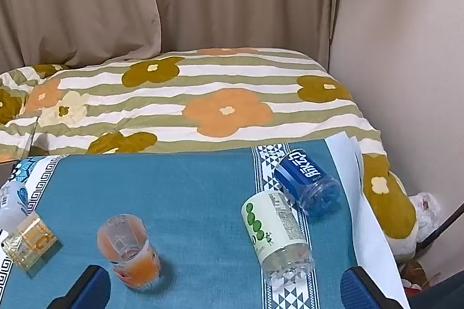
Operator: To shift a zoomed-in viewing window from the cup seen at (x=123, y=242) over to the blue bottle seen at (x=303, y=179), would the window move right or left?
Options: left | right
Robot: right
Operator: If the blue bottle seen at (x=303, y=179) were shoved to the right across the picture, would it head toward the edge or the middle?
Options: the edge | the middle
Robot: the edge
